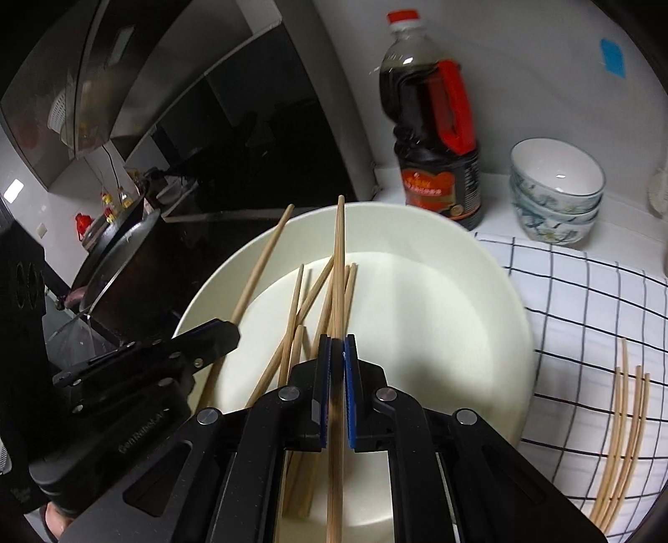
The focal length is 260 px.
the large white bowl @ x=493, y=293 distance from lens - 15.5 centimeters
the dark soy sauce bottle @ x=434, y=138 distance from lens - 21.4 centimeters
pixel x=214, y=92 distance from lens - 27.8 centimeters
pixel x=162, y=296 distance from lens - 26.7 centimeters
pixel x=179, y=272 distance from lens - 29.5 centimeters
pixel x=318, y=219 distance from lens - 25.8 centimeters
